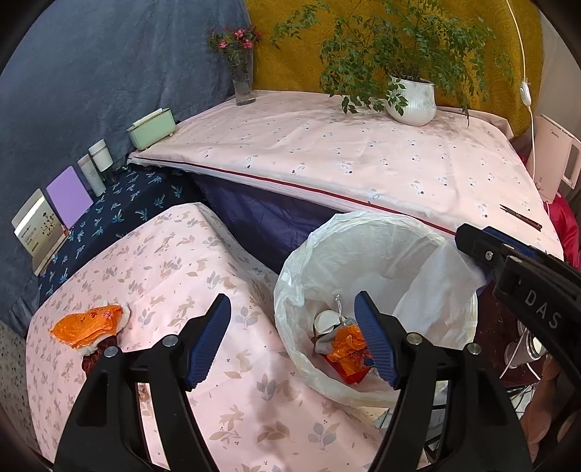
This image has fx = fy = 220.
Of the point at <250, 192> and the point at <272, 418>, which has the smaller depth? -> point at <272, 418>
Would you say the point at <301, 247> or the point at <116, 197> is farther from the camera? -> point at <116, 197>
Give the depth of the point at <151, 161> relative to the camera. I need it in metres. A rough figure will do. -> 0.64
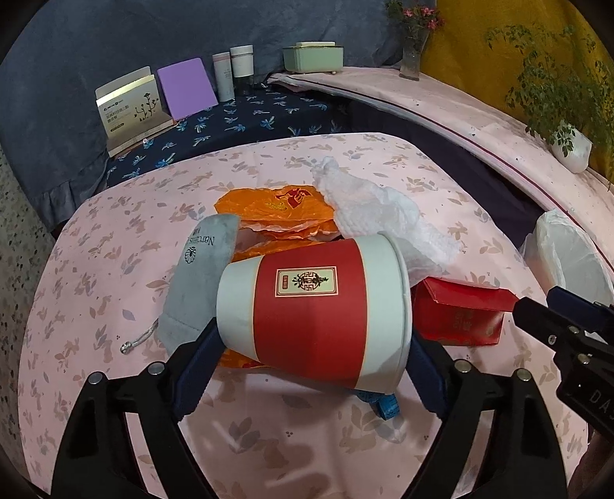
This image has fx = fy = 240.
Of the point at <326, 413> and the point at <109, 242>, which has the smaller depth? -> point at <326, 413>
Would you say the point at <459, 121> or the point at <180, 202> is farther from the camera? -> point at <459, 121>
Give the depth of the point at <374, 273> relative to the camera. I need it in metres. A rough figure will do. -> 0.10
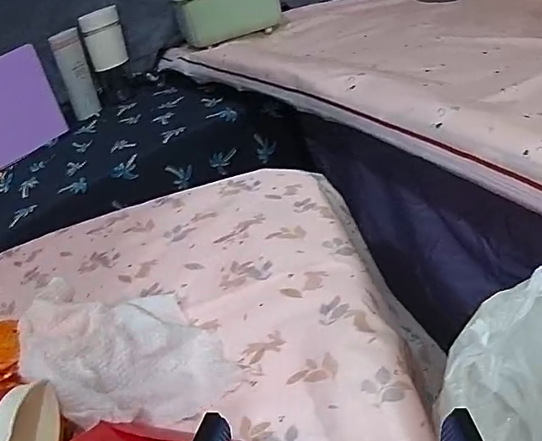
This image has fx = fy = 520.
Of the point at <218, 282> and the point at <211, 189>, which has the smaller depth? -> point at <218, 282>
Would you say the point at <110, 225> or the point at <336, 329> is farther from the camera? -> point at <110, 225>
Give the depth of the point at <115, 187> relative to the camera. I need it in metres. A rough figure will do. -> 0.76
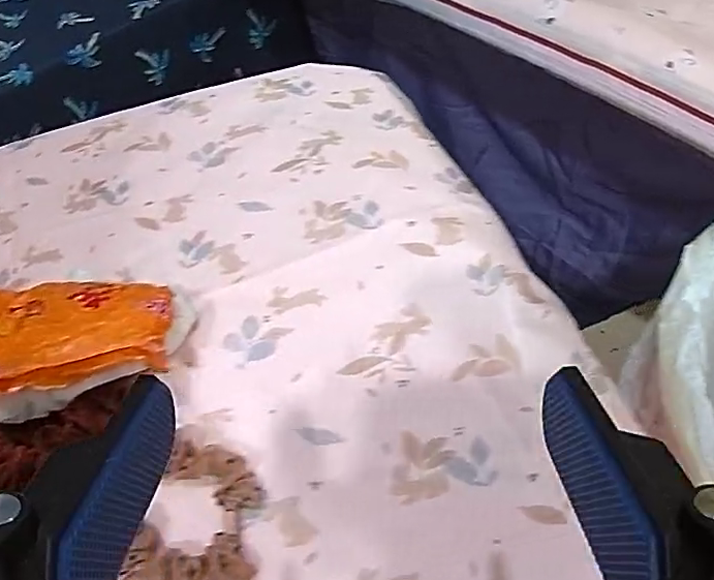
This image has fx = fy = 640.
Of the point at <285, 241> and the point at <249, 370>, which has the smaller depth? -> point at <249, 370>
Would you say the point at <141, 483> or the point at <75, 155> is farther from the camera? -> point at <75, 155>
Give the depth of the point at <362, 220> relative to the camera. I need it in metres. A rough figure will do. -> 0.36
